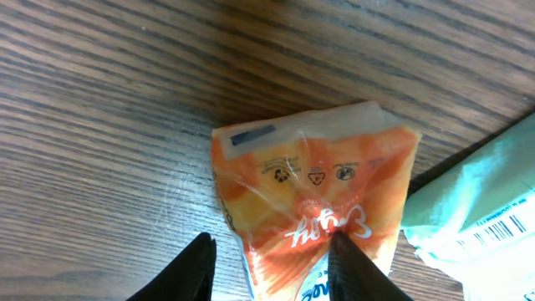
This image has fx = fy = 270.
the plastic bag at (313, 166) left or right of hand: Right
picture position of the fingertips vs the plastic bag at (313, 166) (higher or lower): Lower
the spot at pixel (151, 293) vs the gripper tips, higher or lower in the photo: Lower
